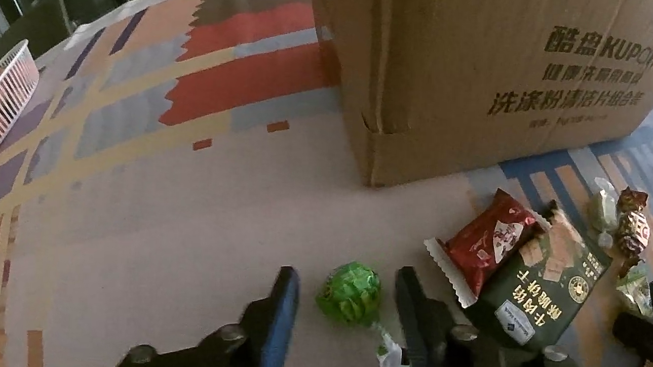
1. The lollipop near [350, 300] — how wide is it in reality? Answer in cm.
2.3 centimetres
2. What depth would a depth sensor at the camera report for the lollipop near [350, 300]? Answer in cm.
10.8 centimetres
3. Checking: how far is the bench near [158, 206] from my camera right now? Answer in cm.
15.8 centimetres
